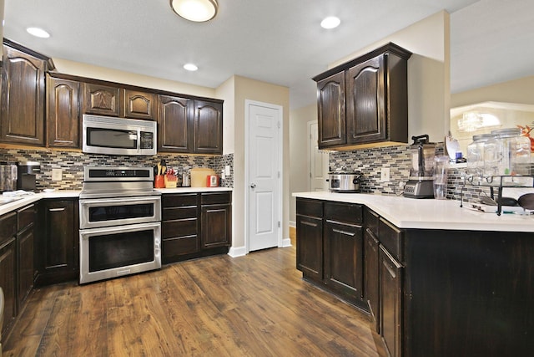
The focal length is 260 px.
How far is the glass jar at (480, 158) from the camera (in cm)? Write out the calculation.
Edges: (481, 134), (480, 177)
Actual size ≈ 26.6 cm
Size in the image = √((481 − 480)² + (177 − 134)²) = 43 px
Depth = focal length × actual size / size in the image = 260 × 26.6 / 43 = 160.8 cm
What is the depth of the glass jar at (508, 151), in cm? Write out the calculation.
Edges: (511, 127), (511, 174)
Actual size ≈ 25.6 cm
Size in the image = 174 − 127 = 47 px
Depth = focal length × actual size / size in the image = 260 × 25.6 / 47 = 141.6 cm
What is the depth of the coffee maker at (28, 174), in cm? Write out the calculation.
Edges: (29, 161), (29, 191)
Actual size ≈ 30.6 cm
Size in the image = 191 − 161 = 30 px
Depth = focal length × actual size / size in the image = 260 × 30.6 / 30 = 265.2 cm
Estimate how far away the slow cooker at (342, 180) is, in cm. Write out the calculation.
Edges: (326, 180), (360, 180)
Actual size ≈ 35.3 cm
Size in the image = 360 − 326 = 34 px
Depth = focal length × actual size / size in the image = 260 × 35.3 / 34 = 269.9 cm
